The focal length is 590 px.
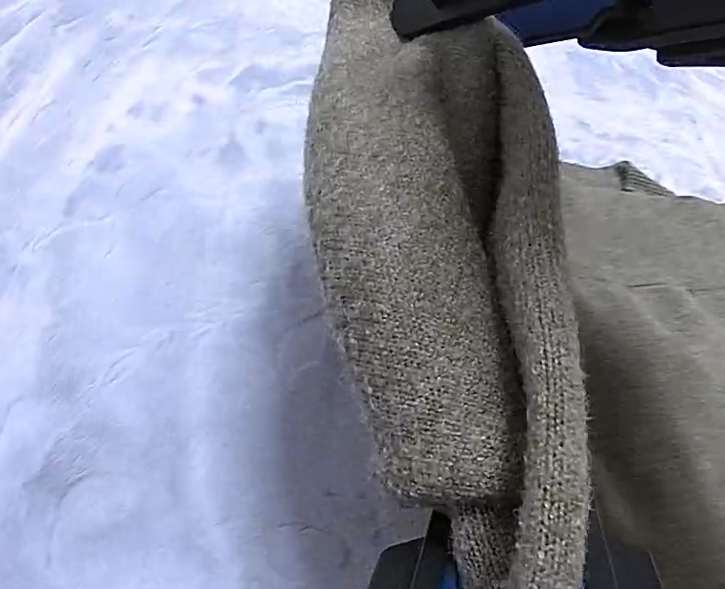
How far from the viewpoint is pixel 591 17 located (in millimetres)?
146

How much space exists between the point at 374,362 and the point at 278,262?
0.493ft

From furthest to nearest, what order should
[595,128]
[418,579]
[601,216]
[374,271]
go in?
[595,128] → [601,216] → [374,271] → [418,579]

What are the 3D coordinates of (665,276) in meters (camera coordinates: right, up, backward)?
(0.158, 0.012, -0.283)

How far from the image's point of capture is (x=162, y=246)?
0.794 feet

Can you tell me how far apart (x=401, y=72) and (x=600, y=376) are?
0.155 metres

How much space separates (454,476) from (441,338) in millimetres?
24

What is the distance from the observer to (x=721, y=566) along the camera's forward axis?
177 millimetres

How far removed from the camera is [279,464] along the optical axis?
193mm

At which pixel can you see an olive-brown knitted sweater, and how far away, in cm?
(713,381), 23.5 cm

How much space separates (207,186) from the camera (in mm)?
269

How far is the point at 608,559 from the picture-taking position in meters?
0.082

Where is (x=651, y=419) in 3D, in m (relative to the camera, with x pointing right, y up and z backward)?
(0.115, -0.050, -0.214)

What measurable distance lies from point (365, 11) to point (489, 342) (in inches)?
4.08

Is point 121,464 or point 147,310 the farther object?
point 147,310

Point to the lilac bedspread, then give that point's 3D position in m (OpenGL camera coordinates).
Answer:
(33,266), at (-0.138, 0.014, -0.219)

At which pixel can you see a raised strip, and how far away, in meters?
(416, 228), 0.113 meters

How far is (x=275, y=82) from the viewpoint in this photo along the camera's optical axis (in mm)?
329

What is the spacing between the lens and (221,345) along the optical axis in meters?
0.219

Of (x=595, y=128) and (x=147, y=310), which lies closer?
(x=147, y=310)
